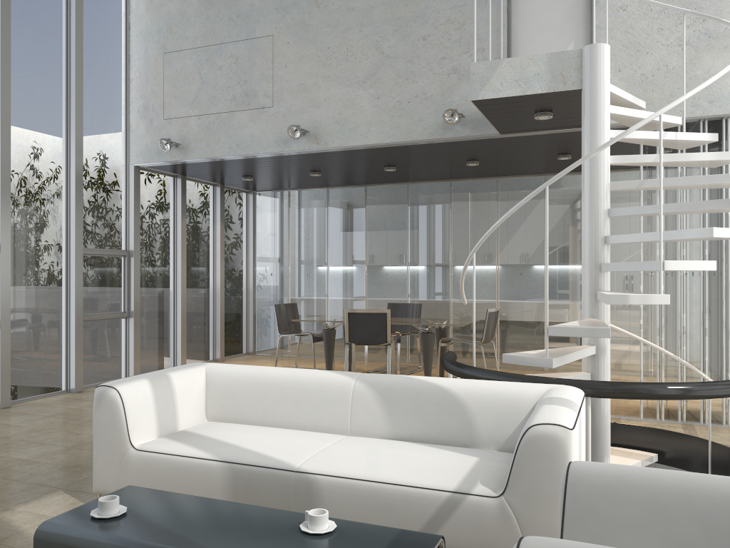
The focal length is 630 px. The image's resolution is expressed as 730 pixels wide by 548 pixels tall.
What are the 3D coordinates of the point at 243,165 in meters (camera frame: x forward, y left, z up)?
(7.94, 1.53, 1.37)

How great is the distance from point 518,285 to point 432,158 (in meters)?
2.42

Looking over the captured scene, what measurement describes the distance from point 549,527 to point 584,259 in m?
2.52

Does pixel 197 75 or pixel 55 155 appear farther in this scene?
pixel 197 75

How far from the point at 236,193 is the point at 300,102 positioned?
138 inches

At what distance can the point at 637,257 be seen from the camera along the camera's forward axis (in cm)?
823

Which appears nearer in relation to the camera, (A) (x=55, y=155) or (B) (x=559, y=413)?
(B) (x=559, y=413)

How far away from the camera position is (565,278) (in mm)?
8578

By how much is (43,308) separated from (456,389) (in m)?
5.16

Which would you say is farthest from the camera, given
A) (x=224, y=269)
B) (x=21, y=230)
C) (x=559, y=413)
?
(x=224, y=269)

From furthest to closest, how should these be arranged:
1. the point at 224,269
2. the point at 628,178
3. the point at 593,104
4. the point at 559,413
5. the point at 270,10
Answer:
the point at 224,269 > the point at 628,178 > the point at 270,10 > the point at 593,104 > the point at 559,413

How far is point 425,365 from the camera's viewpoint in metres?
7.56

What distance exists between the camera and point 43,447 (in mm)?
4815

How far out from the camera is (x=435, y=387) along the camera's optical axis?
3585 mm

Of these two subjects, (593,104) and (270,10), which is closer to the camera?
(593,104)

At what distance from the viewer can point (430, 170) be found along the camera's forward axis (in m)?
8.38

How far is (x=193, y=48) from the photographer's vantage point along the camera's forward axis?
7.56m

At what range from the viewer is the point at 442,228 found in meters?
9.22

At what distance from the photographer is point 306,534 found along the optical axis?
2.25 m

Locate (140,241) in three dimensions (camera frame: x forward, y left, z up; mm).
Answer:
(8179, 2901, 420)

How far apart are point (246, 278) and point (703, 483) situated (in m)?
9.11

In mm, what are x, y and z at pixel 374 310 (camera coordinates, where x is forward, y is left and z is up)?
(7268, -111, -414)

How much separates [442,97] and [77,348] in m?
4.84
